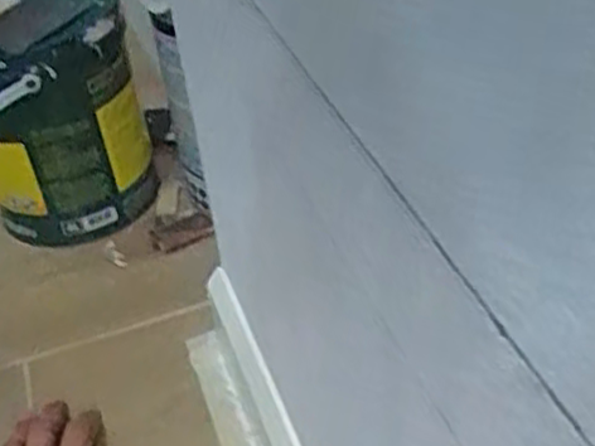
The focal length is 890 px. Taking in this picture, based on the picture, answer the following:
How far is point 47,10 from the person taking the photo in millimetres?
878

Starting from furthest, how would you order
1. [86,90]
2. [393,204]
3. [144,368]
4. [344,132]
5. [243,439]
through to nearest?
1. [86,90]
2. [144,368]
3. [243,439]
4. [344,132]
5. [393,204]

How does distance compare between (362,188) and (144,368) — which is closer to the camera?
(362,188)

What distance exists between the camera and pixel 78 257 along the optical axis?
0.856 m

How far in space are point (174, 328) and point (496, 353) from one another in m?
0.599

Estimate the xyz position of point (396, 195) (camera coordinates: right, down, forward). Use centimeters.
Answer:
(2.5, -0.7, 22.2)

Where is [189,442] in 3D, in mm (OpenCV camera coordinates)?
(-79, 161, 651)

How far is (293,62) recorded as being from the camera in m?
0.289

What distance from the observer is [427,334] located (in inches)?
8.82

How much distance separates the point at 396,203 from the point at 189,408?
489 millimetres

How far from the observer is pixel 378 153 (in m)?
0.225

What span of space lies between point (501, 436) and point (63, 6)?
0.777 metres

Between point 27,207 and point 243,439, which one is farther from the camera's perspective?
point 27,207

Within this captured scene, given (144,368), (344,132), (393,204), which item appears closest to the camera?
(393,204)

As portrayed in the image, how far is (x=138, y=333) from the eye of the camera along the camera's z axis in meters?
0.757

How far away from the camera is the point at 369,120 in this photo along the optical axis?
22.0 cm

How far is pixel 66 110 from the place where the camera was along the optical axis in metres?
0.792

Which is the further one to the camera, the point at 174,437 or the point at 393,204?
the point at 174,437

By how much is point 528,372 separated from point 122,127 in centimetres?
73.5

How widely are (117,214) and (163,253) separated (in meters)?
0.072

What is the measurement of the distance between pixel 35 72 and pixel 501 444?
65.3 cm

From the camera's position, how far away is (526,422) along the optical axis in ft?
0.589

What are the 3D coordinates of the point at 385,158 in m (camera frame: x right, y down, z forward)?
(0.022, -0.016, 0.221)
